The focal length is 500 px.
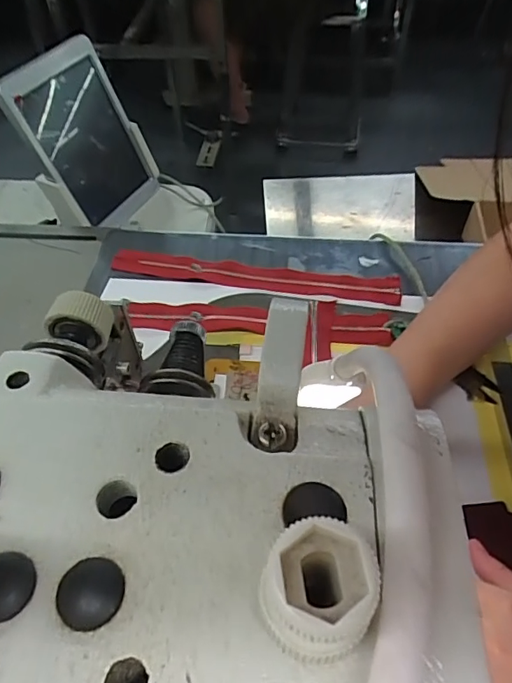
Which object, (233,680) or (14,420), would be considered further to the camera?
(14,420)

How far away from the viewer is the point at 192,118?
258.4cm

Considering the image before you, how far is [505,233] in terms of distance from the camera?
1.381ft

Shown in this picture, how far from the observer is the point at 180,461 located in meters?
0.108

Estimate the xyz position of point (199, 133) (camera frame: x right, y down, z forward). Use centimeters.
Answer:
(-28.1, -103.6, 247.3)

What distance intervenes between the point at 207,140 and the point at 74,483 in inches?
100.54

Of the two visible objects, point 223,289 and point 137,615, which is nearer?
point 137,615

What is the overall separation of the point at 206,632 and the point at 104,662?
0.059 ft

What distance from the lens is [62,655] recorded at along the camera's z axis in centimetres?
8.7

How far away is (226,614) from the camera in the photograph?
0.090 m

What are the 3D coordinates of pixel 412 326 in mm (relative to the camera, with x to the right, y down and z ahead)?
(130, -12, 412)

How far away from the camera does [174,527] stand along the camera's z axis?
3.91 inches

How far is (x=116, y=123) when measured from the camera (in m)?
0.696

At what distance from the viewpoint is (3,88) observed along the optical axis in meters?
0.556

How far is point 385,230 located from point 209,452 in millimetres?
936

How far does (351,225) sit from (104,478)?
36.91 inches

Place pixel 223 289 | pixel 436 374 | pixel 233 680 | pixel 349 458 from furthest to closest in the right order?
pixel 223 289
pixel 436 374
pixel 349 458
pixel 233 680

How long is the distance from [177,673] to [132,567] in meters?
0.020

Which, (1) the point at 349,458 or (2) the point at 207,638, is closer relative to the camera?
(2) the point at 207,638

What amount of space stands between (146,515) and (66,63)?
75.2cm

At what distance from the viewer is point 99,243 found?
0.560m

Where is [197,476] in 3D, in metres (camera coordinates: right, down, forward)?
(-0.013, 0.029, 0.106)

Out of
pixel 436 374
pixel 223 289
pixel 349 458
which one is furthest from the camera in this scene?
pixel 223 289
